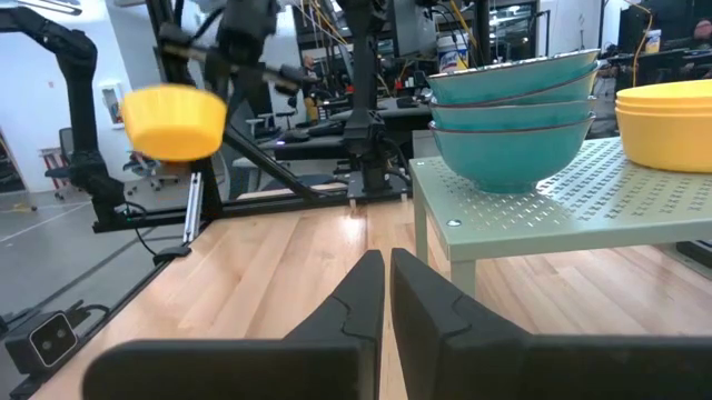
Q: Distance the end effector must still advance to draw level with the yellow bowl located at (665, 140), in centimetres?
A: around 17.3 cm
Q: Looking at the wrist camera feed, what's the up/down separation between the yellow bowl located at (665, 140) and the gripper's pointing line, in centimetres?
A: up 0.4 cm
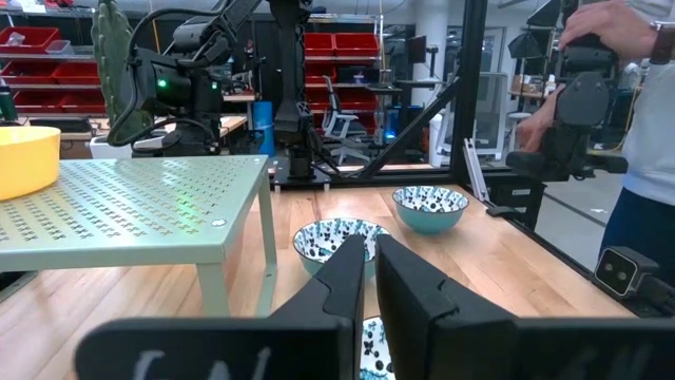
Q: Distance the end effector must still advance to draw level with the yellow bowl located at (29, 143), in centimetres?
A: around 17.4 cm
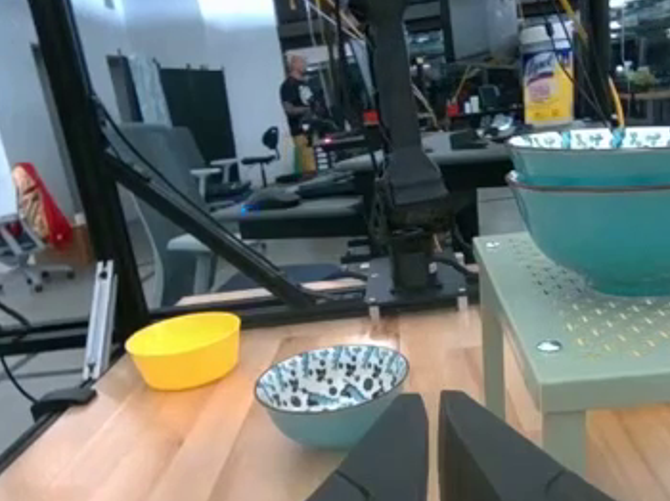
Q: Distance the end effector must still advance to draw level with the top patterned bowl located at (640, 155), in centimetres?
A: around 13.7 cm
